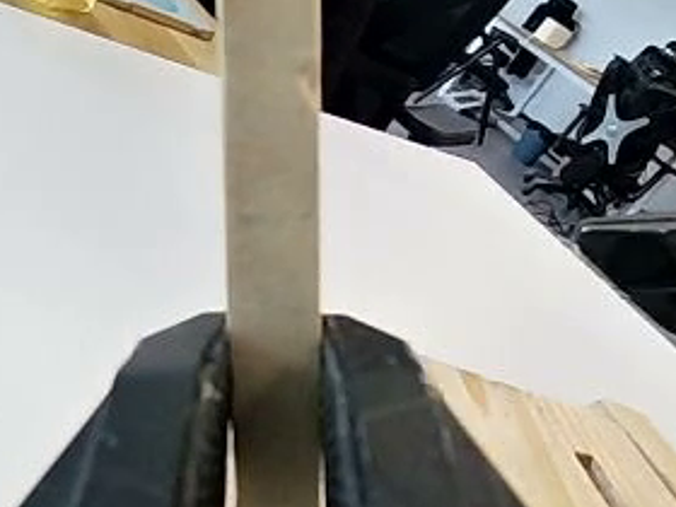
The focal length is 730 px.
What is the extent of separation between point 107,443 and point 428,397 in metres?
0.03

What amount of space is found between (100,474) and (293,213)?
0.04 m

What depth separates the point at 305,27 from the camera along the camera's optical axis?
81 millimetres

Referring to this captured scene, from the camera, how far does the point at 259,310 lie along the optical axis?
0.09 metres

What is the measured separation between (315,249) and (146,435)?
3.0cm

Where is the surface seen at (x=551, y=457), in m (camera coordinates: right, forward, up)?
(0.080, 0.288, -0.078)

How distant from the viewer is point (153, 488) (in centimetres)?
6.1

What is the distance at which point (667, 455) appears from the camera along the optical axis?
36.9 centimetres

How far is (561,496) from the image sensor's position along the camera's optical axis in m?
0.27

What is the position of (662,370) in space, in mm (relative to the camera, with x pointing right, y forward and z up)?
(245, 588, -90)

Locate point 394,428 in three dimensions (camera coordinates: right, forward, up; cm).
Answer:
(0.5, 7.0, -1.7)

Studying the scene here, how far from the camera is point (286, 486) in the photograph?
0.293ft

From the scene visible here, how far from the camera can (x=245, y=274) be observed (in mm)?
85

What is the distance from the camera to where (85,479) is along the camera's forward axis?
0.06 meters

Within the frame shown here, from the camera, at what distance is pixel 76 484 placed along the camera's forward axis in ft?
0.20

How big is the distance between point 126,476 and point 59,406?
15.8 cm
